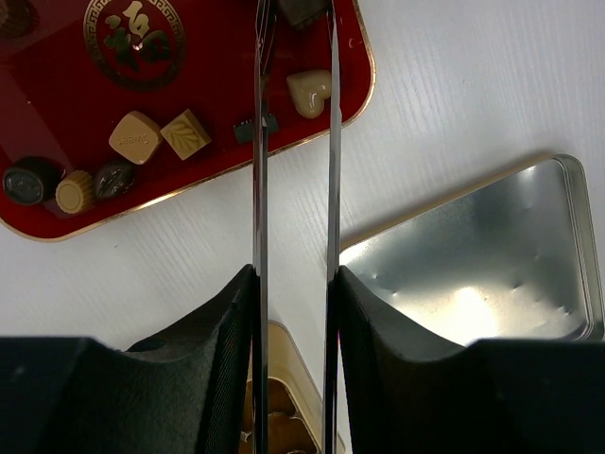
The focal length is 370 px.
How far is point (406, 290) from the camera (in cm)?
28.6
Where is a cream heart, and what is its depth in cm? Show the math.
Position in the image: (309, 87)
Edge pixels: (307, 71), (317, 116)
Apparent size = sqrt((317 - 307)**2 + (116 - 71)**2) = 46 px
Physical size ~ 2.6 cm
Depth = focal length * physical size / apparent size = 370 * 2.6 / 46 = 20.9 cm
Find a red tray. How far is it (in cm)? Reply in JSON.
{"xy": [66, 98], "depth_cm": 21.6}
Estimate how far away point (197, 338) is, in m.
0.08
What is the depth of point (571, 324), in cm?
31.2
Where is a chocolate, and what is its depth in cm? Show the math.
Position in the image: (30, 182)
Edge pixels: (12, 200), (49, 163)
Apparent size = sqrt((49 - 12)**2 + (200 - 163)**2) = 52 px
Physical size ~ 3.1 cm
Depth = focal length * physical size / apparent size = 370 * 3.1 / 52 = 22.1 cm
